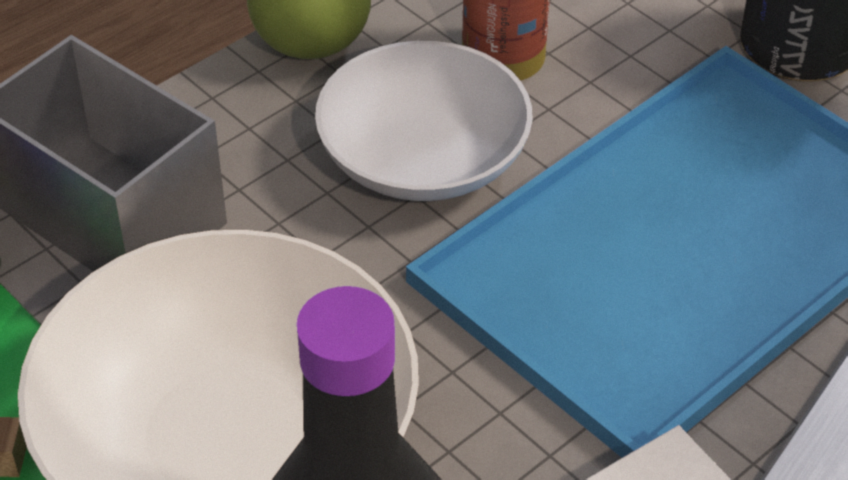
How far does the surface at (234, 28) lie from the point of view of this shot (centimeters)? 201.9cm.
Work out how far the tray located at (660, 253) is from the bin located at (110, 148). I need it in centimeters. 32.2cm.
depth of the surface at (247, 157)
I need it in centimeters. 100.4cm.
